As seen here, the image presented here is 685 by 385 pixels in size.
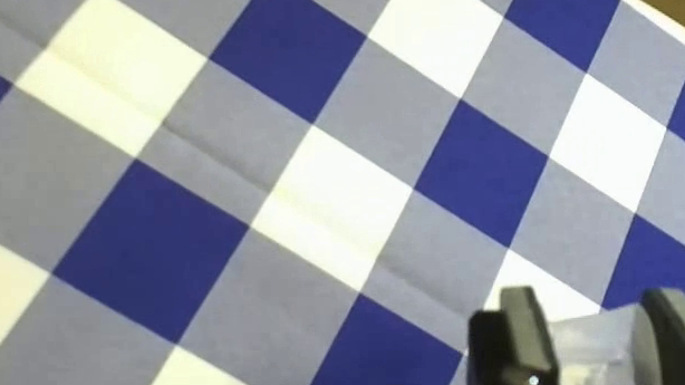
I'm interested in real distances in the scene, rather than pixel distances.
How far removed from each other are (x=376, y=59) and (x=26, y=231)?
13.3 cm

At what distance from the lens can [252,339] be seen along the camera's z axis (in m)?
0.256

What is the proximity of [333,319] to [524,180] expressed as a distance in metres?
0.093

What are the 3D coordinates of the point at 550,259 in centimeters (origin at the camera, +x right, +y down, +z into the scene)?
(7.6, 2.4, 29.3)

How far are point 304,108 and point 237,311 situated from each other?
7.7cm

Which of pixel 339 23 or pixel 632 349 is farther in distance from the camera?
pixel 339 23

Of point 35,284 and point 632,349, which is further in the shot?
point 35,284

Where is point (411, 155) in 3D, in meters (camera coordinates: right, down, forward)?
(0.025, -0.013, 0.294)

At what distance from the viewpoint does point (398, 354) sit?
10.44 inches

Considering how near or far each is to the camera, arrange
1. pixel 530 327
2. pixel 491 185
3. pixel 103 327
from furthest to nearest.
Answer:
pixel 491 185 → pixel 103 327 → pixel 530 327

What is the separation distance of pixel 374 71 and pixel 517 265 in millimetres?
88

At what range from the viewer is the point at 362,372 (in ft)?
0.852

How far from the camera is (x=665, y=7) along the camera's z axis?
1.455 meters

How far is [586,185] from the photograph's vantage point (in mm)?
309

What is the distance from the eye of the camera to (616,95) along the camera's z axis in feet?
1.081

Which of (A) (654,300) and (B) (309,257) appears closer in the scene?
(A) (654,300)

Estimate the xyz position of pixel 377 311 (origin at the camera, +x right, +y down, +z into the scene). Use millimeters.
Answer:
(12, 39, 269)

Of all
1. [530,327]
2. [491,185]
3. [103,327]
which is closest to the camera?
[530,327]

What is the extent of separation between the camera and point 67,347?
24.3 cm

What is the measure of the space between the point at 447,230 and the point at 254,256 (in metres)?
0.068

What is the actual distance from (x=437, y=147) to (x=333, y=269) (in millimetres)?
63

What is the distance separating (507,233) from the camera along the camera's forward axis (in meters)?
0.292

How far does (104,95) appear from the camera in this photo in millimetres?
276
